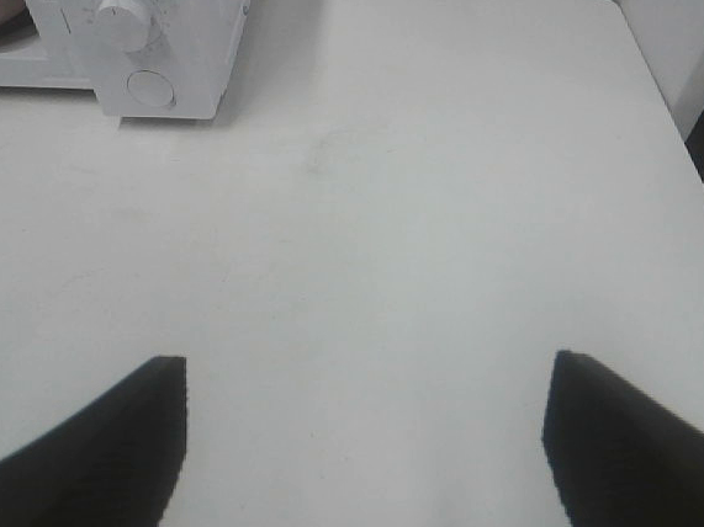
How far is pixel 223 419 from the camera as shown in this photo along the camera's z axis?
1.208 feet

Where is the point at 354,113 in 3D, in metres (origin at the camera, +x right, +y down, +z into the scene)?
(0.002, -0.133, 0.541)

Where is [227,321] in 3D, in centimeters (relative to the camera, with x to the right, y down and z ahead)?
(-8.2, 3.8, 40.9)

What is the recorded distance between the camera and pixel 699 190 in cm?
48.2

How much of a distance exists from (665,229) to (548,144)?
0.117 m

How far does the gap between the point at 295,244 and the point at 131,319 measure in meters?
0.121

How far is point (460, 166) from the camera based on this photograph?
49.9cm

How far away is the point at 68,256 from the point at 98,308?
0.180 feet

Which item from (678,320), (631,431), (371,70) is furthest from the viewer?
(371,70)

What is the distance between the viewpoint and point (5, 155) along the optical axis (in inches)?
20.10

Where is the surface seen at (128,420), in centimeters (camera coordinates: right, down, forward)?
(-3.3, 2.3, 9.4)

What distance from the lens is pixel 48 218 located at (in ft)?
1.534

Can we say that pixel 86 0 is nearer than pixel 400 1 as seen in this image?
Yes

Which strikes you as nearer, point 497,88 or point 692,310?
point 692,310

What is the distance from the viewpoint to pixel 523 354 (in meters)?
0.391

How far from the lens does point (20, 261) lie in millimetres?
443

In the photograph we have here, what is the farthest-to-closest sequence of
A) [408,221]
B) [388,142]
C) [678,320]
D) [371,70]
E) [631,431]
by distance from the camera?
[371,70] → [388,142] → [408,221] → [678,320] → [631,431]

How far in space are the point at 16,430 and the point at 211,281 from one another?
142mm

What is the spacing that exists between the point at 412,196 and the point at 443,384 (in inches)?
6.36

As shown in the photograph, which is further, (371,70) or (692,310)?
(371,70)

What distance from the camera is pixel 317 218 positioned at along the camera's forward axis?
46.5 centimetres

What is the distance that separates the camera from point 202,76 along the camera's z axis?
48.0 cm

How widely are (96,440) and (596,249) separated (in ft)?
1.368
